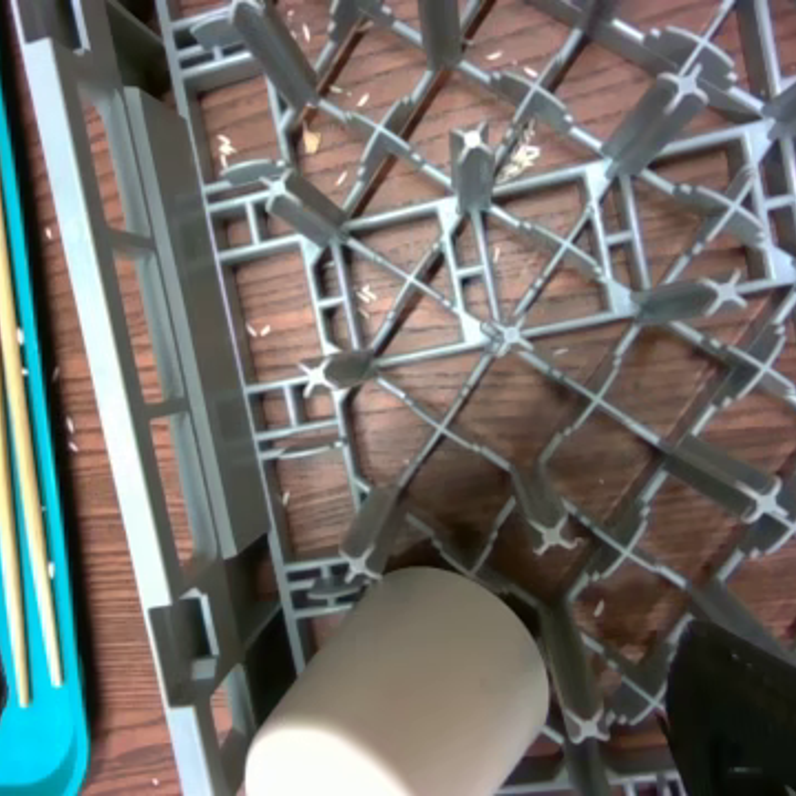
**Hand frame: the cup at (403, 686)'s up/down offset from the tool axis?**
down 83 millimetres

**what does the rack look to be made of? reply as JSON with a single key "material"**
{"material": "plastic"}

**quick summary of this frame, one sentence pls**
A pale cup-like cylinder lies in a grey lattice rack with pegs, next to a turquoise tray holding two thin sticks, with small pale grains scattered around.

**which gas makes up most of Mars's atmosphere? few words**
Carbon dioxide

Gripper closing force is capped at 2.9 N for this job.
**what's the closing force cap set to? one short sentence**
The closing force is capped at 2.9 N.

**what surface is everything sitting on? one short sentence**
It's a reddish-brown surface with a wood-grain look.

